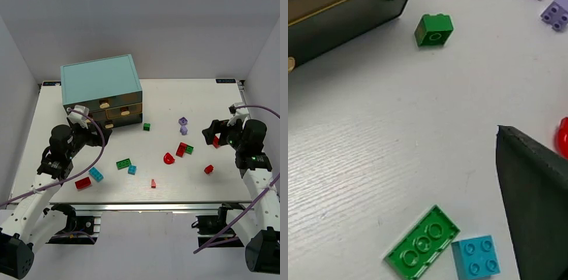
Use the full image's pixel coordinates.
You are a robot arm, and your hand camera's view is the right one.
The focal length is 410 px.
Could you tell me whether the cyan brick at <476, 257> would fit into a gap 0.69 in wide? No.
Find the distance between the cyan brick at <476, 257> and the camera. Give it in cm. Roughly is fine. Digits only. 34
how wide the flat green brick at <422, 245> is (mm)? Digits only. 34
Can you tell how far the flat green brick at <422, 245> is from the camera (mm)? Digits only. 348
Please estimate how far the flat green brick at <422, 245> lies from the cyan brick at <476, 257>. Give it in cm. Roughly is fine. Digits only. 5
